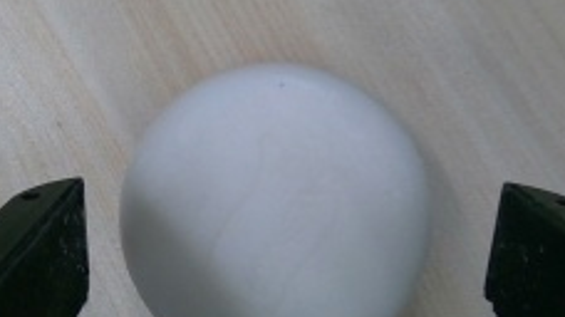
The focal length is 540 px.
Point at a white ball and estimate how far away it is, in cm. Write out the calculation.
Location: (276, 191)
Endpoints: (122, 219), (427, 219)
Apparent span = 427 − 122 = 305 px
True span ≈ 6.2 cm
Distance = focal length × true span / apparent span = 540 × 6.2 / 305 = 11.0 cm
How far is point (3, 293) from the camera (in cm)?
6.7
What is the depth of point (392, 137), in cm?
10.8
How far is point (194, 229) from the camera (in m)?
0.107
